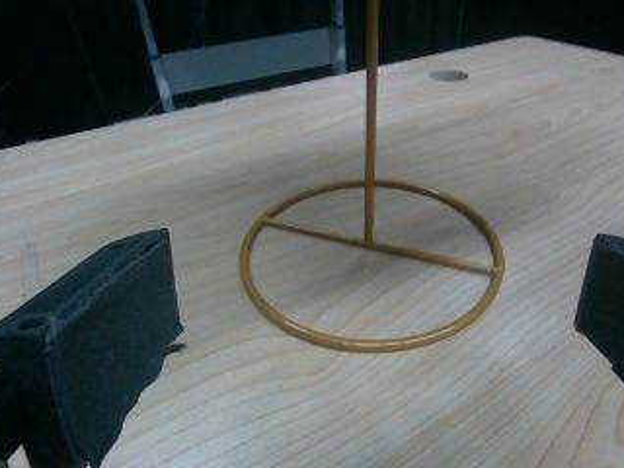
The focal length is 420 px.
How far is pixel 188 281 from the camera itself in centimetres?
25.4

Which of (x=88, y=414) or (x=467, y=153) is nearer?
(x=88, y=414)

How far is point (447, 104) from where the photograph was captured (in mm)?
452

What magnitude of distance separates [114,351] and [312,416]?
5.02 inches

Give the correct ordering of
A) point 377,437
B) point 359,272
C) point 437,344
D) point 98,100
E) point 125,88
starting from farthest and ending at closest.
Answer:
1. point 125,88
2. point 98,100
3. point 359,272
4. point 437,344
5. point 377,437

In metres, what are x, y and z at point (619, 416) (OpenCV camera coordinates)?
(0.127, 0.075, 0.166)

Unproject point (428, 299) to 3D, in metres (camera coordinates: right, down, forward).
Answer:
(0.063, 0.036, 0.227)

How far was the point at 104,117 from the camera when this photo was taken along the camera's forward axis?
1.519m

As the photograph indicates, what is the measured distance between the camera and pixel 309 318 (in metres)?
0.223

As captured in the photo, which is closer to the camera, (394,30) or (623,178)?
(623,178)

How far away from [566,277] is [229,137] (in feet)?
1.033

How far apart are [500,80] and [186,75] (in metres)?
1.389

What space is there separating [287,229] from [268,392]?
12.2 centimetres

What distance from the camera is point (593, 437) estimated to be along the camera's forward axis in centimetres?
16.0

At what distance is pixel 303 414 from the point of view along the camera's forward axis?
18.0 centimetres

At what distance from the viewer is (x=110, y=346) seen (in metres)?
0.069

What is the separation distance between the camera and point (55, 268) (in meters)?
0.274
